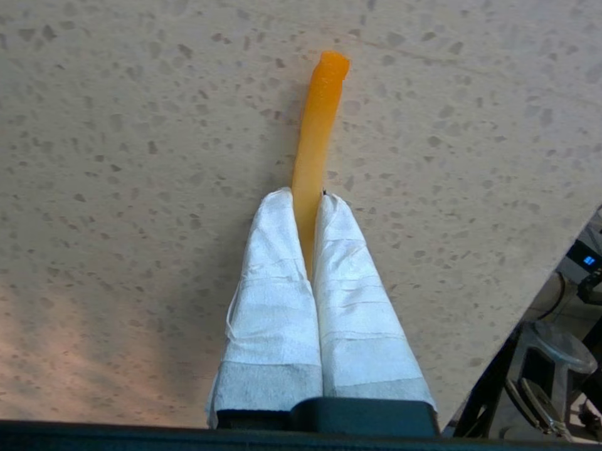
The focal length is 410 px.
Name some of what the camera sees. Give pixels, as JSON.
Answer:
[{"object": "tabletop", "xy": [49, 188]}, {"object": "stray fry", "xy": [314, 156]}]

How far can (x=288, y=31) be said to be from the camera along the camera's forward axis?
0.304ft

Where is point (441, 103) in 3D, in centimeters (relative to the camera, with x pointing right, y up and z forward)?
(3.4, 3.0, 10.1)

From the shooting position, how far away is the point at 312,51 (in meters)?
0.09

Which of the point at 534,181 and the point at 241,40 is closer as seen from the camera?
the point at 241,40

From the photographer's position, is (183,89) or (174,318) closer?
(183,89)

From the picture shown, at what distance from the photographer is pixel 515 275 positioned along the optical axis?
133 mm

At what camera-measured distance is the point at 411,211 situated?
0.382ft

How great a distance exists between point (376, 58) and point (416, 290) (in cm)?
7.3

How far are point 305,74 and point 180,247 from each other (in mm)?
65

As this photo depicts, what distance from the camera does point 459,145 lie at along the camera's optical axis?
4.22 inches

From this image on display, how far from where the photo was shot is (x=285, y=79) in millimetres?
99

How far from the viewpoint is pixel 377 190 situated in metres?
0.11

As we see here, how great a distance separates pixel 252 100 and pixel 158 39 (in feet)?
0.09

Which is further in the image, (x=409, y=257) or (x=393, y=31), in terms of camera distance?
(x=409, y=257)

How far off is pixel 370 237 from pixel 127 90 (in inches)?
3.07

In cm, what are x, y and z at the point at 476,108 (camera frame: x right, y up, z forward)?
(4.3, 2.9, 10.3)

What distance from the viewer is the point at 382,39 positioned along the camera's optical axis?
9.3cm
